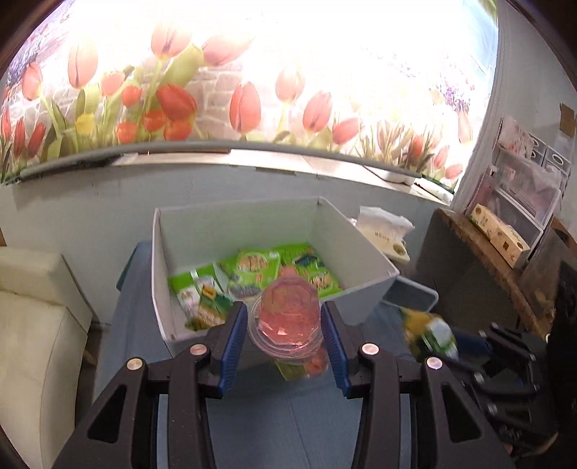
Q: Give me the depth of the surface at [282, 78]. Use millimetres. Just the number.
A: 318
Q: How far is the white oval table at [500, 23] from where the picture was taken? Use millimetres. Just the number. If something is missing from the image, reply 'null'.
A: null
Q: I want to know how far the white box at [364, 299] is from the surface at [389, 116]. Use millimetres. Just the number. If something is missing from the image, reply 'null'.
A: 433
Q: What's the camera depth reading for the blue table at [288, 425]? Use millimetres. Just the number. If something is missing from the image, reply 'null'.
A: 198
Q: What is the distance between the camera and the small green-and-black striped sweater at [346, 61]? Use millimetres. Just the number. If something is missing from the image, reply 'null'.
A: null
